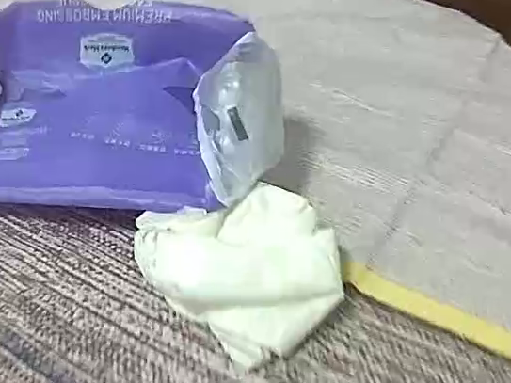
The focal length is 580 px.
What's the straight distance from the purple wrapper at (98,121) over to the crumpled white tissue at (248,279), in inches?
4.1 inches.

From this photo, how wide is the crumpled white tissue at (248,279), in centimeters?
5.9 centimeters.

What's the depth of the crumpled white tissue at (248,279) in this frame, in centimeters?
18.3 centimeters.

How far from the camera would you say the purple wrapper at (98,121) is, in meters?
0.239 meters.

